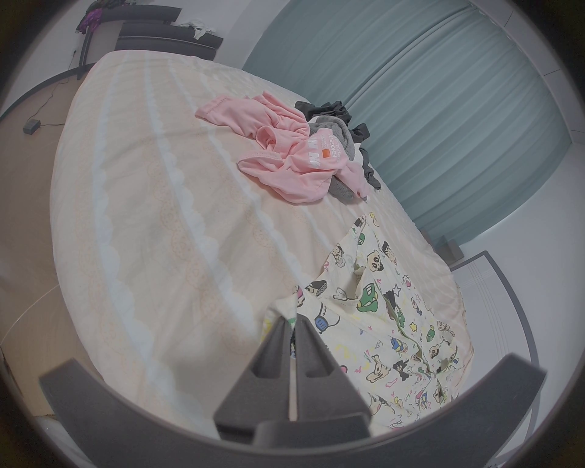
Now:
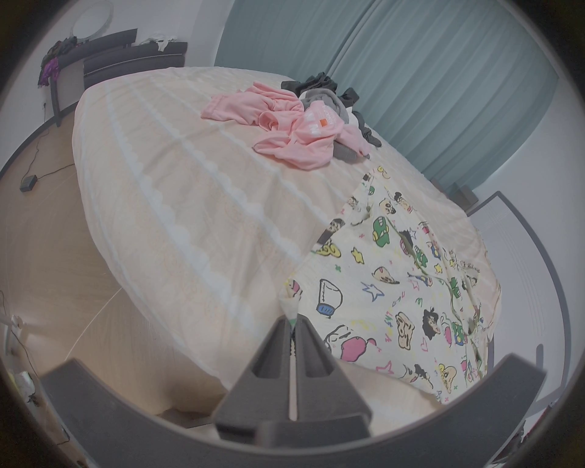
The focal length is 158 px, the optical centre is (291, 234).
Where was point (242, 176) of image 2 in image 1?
[209, 198]
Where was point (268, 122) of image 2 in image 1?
[267, 139]
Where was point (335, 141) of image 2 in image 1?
[334, 176]
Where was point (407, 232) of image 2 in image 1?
[391, 292]
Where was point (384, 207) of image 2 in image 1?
[372, 262]
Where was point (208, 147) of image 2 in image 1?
[184, 151]
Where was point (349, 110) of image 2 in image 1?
[357, 146]
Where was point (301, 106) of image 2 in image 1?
[307, 129]
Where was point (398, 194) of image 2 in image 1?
[385, 244]
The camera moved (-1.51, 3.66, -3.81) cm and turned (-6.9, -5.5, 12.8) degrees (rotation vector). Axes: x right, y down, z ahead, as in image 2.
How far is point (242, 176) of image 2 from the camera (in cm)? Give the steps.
In image 1: (209, 198)
Lens distortion: too large to triangulate
Depth by eye ≈ 19.0 cm
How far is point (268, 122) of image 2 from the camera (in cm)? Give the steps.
In image 1: (267, 139)
Lens distortion: too large to triangulate
Depth by eye ≈ 28.8 cm
